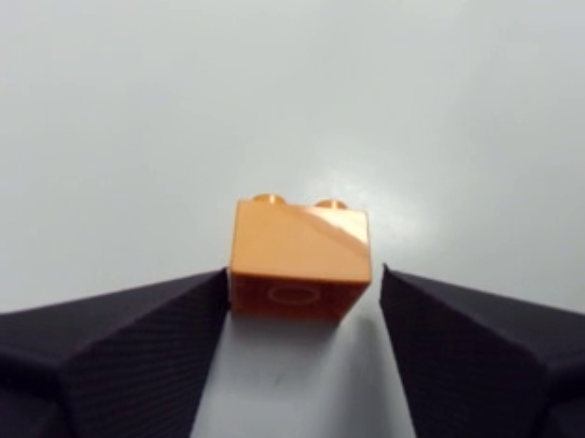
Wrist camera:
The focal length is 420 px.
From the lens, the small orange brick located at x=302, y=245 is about 11.6 cm away.
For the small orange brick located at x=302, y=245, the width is 3.9 cm.
